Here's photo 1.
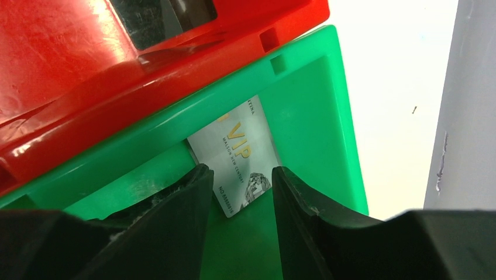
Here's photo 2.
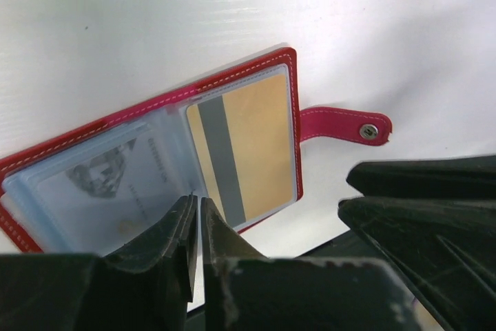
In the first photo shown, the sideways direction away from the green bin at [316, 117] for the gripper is left.
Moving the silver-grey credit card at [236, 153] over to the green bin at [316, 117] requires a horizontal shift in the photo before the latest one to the right.
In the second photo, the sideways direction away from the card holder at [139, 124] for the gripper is right.
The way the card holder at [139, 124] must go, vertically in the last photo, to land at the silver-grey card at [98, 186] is down.
